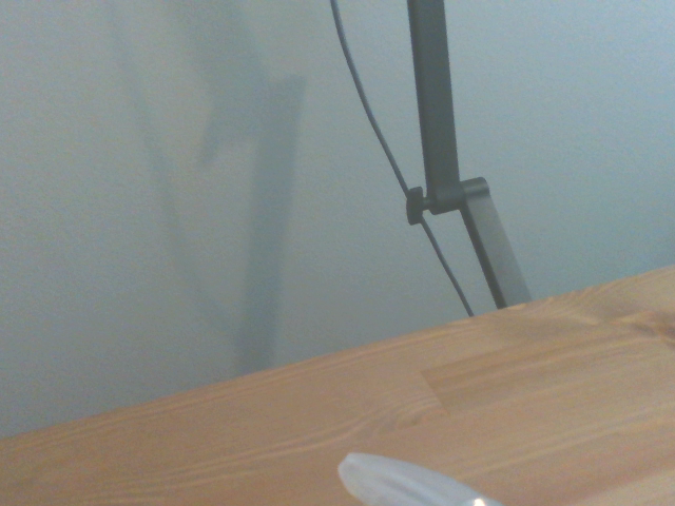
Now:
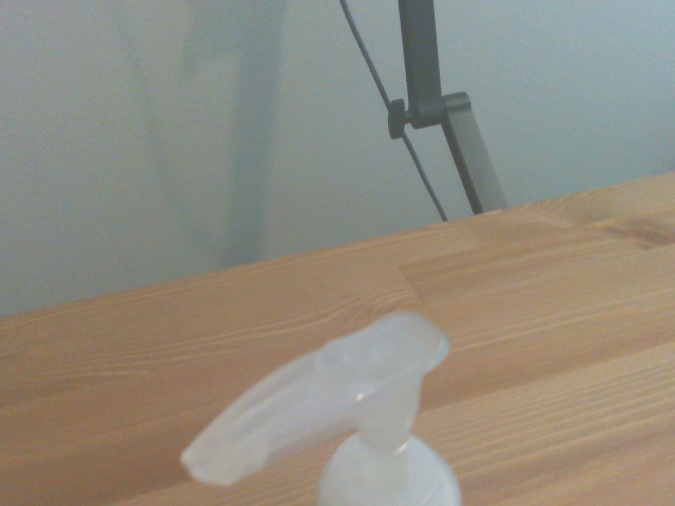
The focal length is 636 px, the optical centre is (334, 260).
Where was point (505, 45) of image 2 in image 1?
[520, 121]
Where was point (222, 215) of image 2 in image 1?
[241, 295]
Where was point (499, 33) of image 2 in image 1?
[513, 109]
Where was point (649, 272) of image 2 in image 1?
out of view
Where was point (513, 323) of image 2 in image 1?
[542, 438]
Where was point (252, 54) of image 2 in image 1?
[269, 141]
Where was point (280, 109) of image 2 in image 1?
[297, 191]
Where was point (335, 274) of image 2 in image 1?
[356, 380]
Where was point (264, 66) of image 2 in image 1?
[281, 152]
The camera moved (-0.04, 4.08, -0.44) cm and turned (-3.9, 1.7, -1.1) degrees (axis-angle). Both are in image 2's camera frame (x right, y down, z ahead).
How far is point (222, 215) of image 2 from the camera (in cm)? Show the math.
Match in image 1: (241, 295)
Lens distortion: small
Without the rotation = (241, 295) rotated by (3.9, -1.7, 1.1) degrees = (222, 250)
Disparity in y = 250 - 215 = 35 px
Pixels from centre = 250 - 260 = -10 px
Depth = (focal length · move down - pixels from centre · move ahead) / disparity = (636 · 4.08 - (-10) · (-0.44)) / 35 = (2594.88 - 4.4) / 35 = 2590.48 / 35 = 74.0 cm
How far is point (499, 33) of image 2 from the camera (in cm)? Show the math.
Match in image 1: (513, 109)
Lens distortion: small
Without the rotation = (513, 109) rotated by (3.9, -1.7, 1.1) degrees = (499, 67)
Disparity in y = 67 - 33 = 34 px
Pixels from centre = 67 - 260 = -193 px
Depth = (focal length · move down - pixels from centre · move ahead) / disparity = (636 · 4.08 - (-193) · (-0.44)) / 34 = (2594.88 - 84.92) / 34 = 2509.96 / 34 = 73.8 cm
